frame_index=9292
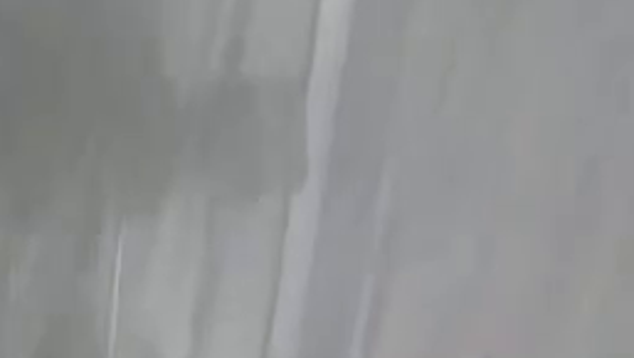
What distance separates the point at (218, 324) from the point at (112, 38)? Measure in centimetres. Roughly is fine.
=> approximately 8 centimetres
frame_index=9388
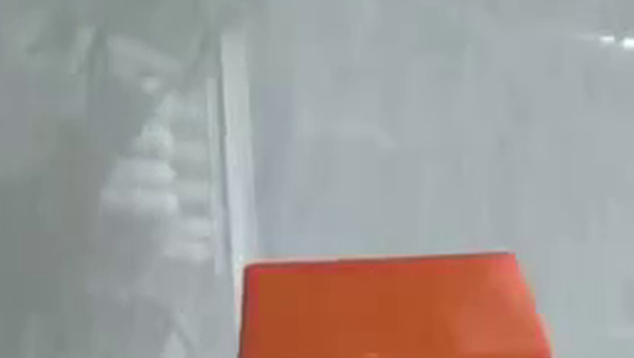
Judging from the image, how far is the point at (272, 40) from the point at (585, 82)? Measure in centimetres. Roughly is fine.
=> approximately 13 centimetres
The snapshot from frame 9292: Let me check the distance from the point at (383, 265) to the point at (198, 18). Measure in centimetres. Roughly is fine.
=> approximately 8 centimetres
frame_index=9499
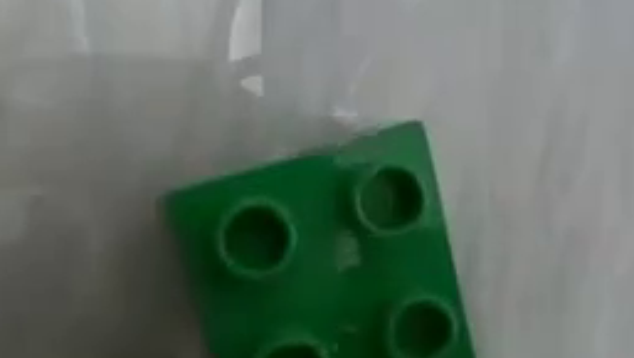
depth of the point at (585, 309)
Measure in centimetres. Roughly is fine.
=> approximately 13 centimetres
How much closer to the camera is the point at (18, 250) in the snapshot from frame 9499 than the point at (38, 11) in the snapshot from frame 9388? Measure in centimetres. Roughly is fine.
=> 15 centimetres
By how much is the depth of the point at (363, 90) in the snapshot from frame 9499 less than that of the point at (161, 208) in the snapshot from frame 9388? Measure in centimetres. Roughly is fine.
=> 12 centimetres
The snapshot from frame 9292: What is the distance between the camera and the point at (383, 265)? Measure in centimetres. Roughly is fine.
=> approximately 22 centimetres
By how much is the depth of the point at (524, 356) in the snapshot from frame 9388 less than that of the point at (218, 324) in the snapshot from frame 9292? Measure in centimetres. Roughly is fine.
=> 13 centimetres
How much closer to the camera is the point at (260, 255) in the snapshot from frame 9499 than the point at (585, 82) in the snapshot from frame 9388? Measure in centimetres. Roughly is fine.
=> 23 centimetres
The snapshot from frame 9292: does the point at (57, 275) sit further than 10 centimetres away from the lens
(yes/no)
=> yes
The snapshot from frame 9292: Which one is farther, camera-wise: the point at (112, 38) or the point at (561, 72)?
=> the point at (561, 72)
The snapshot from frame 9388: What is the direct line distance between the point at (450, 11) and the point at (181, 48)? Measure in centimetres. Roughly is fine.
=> approximately 11 centimetres
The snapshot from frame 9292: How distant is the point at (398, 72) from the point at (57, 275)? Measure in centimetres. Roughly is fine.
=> approximately 10 centimetres
